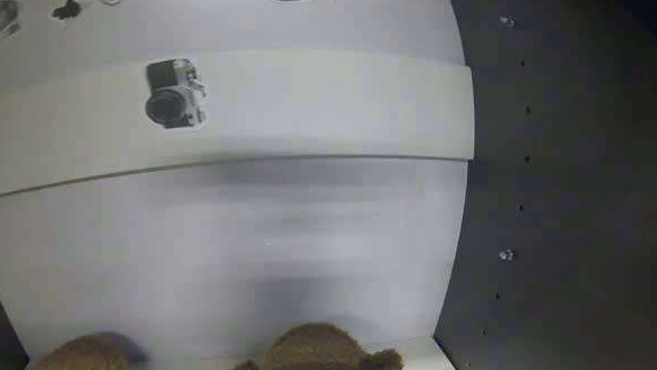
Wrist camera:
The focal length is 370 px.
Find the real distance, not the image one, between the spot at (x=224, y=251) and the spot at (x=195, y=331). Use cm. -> Roughly 7.3 cm.
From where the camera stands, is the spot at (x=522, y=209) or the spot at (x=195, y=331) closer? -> The spot at (x=522, y=209).
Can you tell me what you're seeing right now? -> I see pale panels with small cut-out-style pictures on the upper part, a dark panel with holes and screws to the right, and fuzzy brown shapes along the bottom.
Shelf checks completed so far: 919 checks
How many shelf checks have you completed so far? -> I have completed 919 shelf checks so far.
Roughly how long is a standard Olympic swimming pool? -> 50 metres
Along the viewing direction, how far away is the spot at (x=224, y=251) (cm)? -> Roughly 21.1 cm.
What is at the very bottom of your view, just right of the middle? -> It's the top of something brown and fuzzy, perhaps a plush toy.
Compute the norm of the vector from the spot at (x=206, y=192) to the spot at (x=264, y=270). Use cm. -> Roughly 6.6 cm.
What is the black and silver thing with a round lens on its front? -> A camera picture or sticker
